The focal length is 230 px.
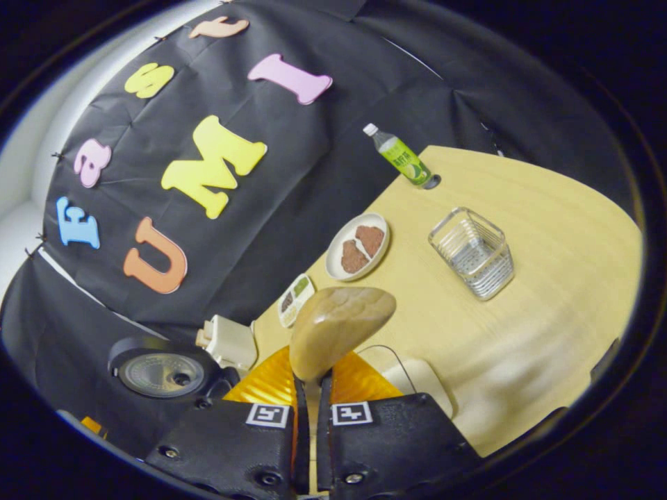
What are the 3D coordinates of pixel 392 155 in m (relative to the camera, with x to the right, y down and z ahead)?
(0.138, -0.241, 0.453)

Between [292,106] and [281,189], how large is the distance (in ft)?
1.14

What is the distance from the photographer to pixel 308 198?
758 millimetres

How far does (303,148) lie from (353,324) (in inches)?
28.95

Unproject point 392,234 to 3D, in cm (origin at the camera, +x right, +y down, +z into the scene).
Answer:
(14.3, -4.3, 52.7)

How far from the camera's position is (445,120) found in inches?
25.51

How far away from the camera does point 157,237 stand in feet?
2.20

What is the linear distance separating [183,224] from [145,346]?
1.990ft

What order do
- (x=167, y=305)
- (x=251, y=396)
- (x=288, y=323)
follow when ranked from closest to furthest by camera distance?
1. (x=251, y=396)
2. (x=288, y=323)
3. (x=167, y=305)

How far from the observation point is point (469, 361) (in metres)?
0.23

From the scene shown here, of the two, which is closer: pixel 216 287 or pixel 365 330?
pixel 365 330

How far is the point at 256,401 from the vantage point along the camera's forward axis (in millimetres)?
68

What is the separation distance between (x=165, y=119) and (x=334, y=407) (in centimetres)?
97.1

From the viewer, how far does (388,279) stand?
45.2 centimetres

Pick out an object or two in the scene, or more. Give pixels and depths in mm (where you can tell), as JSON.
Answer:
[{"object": "table", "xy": [557, 278]}, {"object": "clear tray", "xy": [418, 378]}, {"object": "divided dish", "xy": [294, 298], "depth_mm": 651}, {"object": "cream-coloured box", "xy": [227, 342], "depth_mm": 550}, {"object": "wooden spoon", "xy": [338, 326], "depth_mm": 72}, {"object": "bottle", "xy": [403, 156], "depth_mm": 444}]

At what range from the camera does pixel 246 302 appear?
86.7cm

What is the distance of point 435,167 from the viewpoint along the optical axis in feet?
1.74

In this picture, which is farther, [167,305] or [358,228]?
[167,305]
